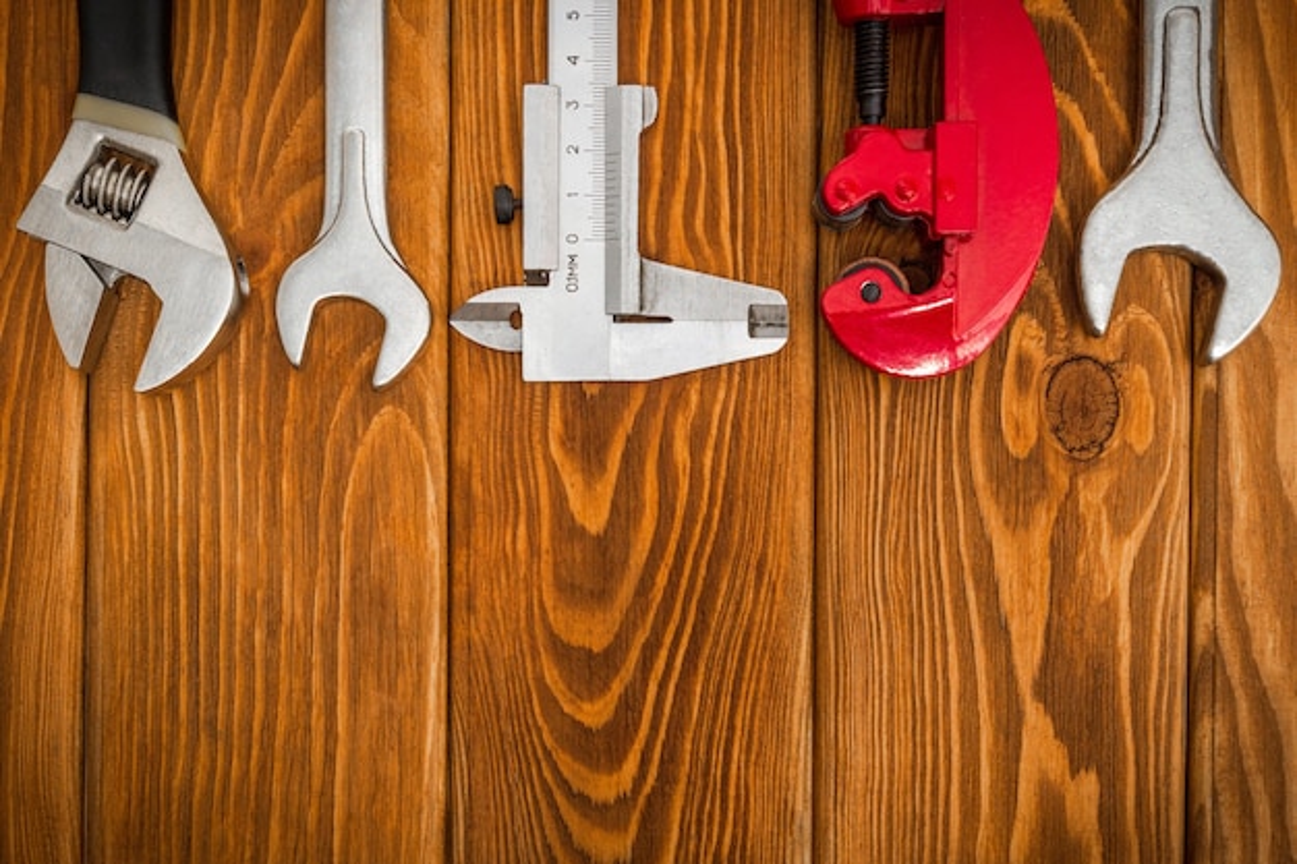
Along the viewing direction, how far away is the spot at <748, 425>?
=> 12.7 in
Could you work out the distance between the wrench jaw seen at <133, 247> and the spot at <748, 425>?
=> 5.7 in
Could you estimate how far the wrench jaw seen at <133, 247> is from the camera?
=> 12.2 in
What depth does the camera see the spot at <577, 40> at?
=> 12.4 in
Is distance camera to the spot at <556, 722> smaller than 21 in?
=> Yes
